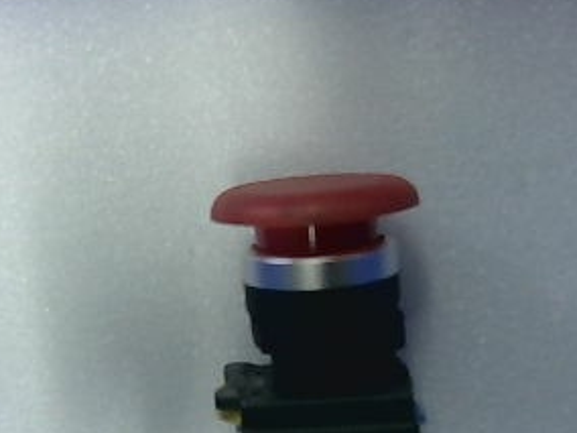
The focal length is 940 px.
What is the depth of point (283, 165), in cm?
19.4
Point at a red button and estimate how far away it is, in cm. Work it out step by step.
Position in the image: (303, 214)
Edges: (214, 221), (401, 210)
Size in the image = √((401 - 214)² + (221 - 210)²) = 187 px
True size ≈ 3.3 cm
Depth = focal length × true size / size in the image = 940 × 3.3 / 187 = 16.6 cm
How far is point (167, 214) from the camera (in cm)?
19.6
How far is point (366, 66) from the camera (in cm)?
19.0
